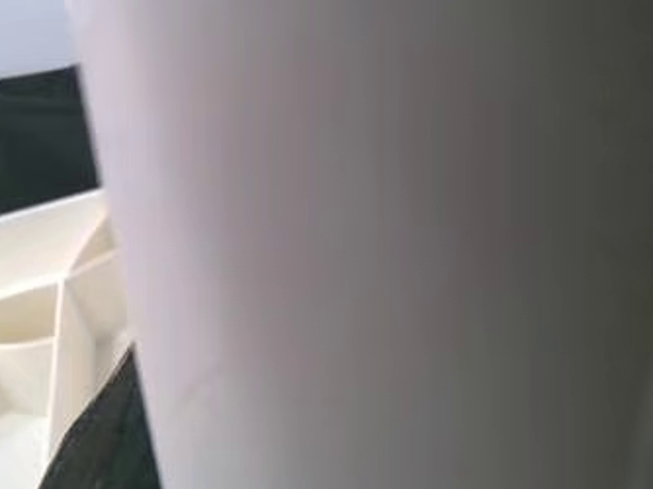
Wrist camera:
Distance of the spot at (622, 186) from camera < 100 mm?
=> yes
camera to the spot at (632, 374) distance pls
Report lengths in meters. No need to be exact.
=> 0.05 m
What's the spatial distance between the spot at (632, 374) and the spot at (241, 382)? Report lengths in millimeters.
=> 26 mm
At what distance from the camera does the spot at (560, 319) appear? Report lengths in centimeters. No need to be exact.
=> 5 cm
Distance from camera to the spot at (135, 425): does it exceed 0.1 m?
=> no
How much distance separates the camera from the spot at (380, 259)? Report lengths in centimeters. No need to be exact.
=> 5 cm
